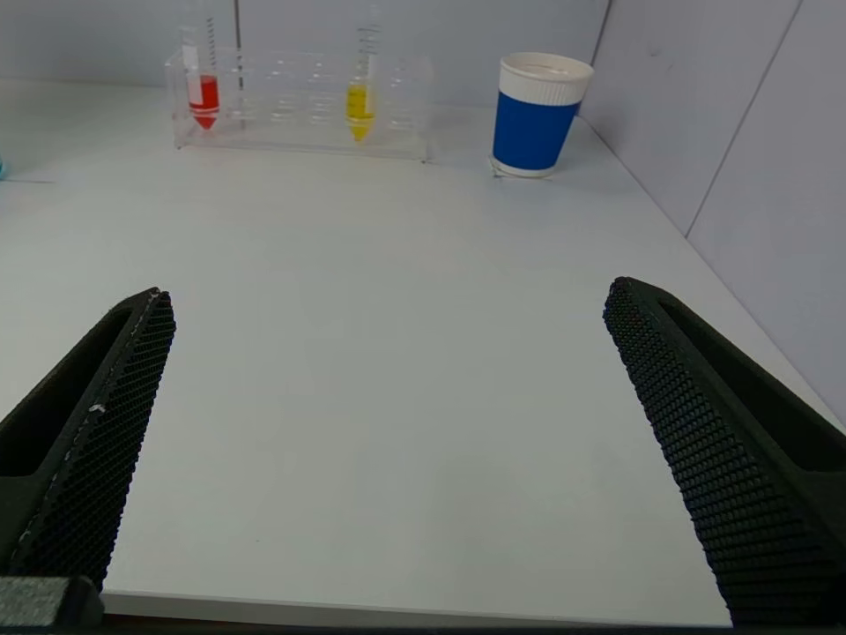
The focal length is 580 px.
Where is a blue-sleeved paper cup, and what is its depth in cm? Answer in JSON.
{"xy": [542, 85], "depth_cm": 45.9}
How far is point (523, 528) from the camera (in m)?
0.236
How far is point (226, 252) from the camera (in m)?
0.391
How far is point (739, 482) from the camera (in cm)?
8.3
